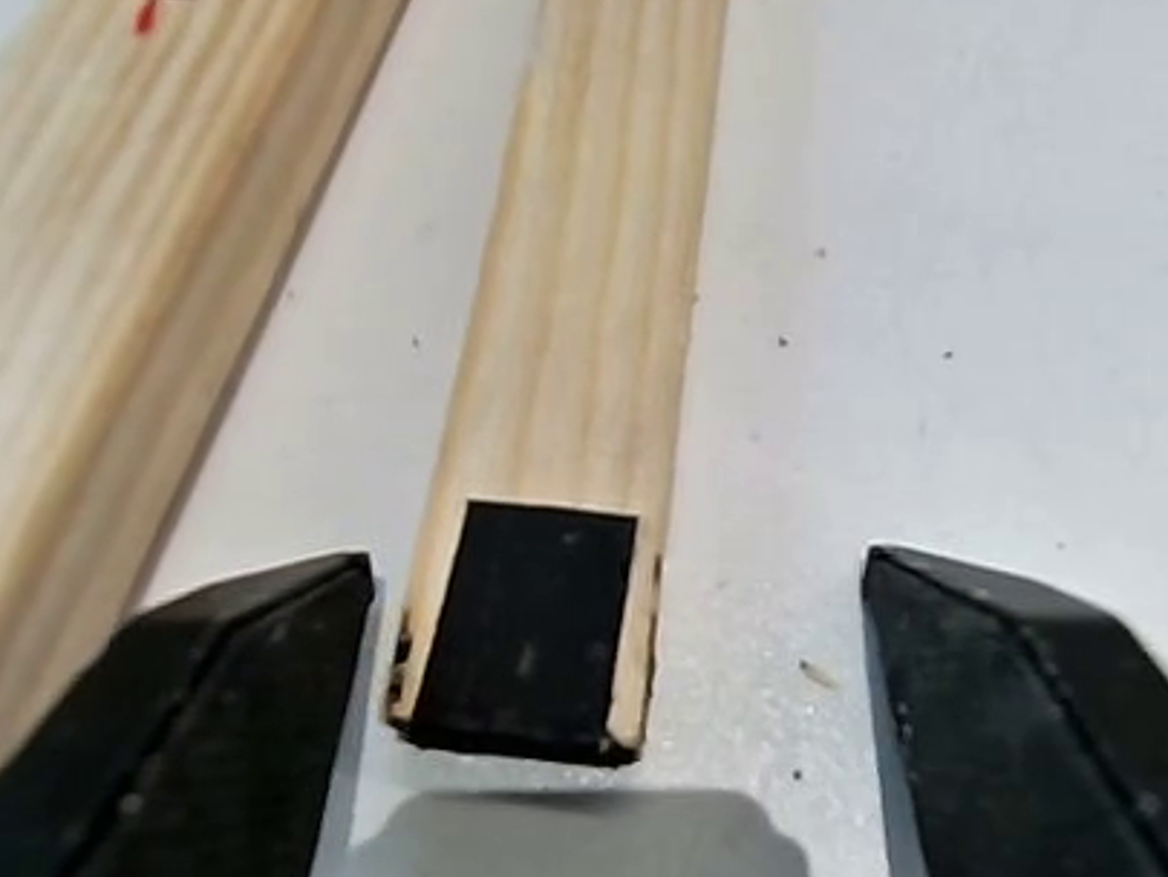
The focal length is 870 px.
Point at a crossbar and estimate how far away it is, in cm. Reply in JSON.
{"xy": [575, 292], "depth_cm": 10.6}
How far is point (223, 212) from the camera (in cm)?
11.0
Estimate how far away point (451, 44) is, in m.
0.141
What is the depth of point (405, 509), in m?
0.111
